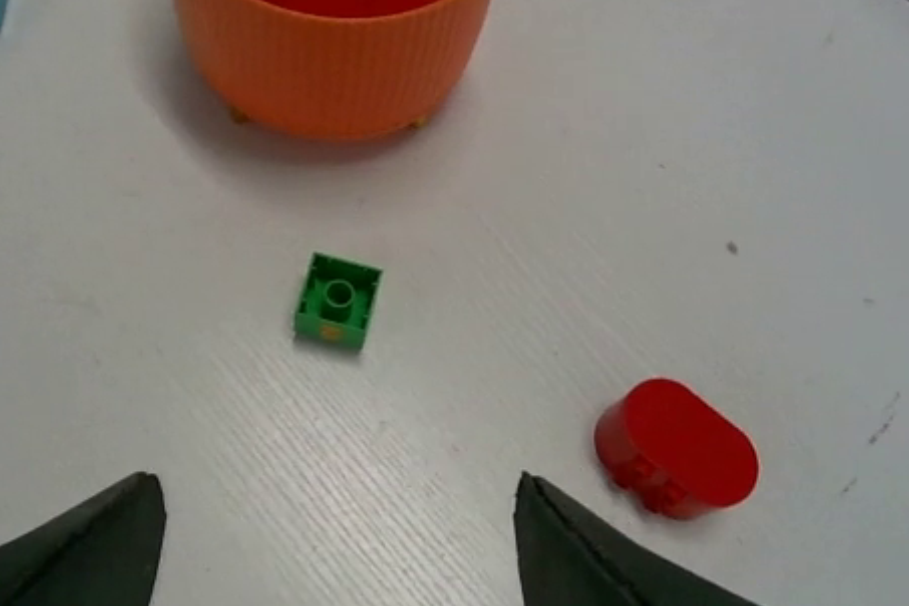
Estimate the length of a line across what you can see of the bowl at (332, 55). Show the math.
Real size ≈ 13.3 cm
Edge pixels: (179, 28), (482, 28)
Size in the image = 482 − 179 = 303 px
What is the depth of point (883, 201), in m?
0.413
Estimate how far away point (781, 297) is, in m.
0.388
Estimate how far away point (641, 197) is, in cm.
39.8
